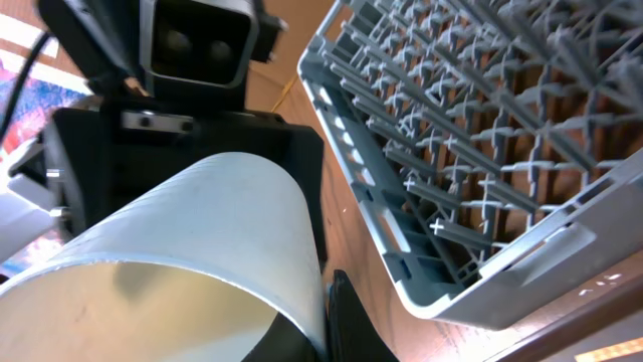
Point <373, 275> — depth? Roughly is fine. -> 431 millimeters.
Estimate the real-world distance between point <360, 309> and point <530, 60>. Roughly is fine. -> Looks like 354 millimeters.
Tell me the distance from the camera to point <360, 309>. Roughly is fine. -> 70 millimeters, roughly.
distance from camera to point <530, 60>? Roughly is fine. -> Looks like 321 millimeters.
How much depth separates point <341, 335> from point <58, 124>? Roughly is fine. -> Point <58, 124> is farther by 70 millimeters.
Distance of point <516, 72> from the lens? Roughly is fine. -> Maybe 334 millimeters.
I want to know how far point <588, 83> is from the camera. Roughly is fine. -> Somewhere near 273 millimeters.
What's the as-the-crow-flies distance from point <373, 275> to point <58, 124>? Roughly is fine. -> Around 379 millimeters, point to point.
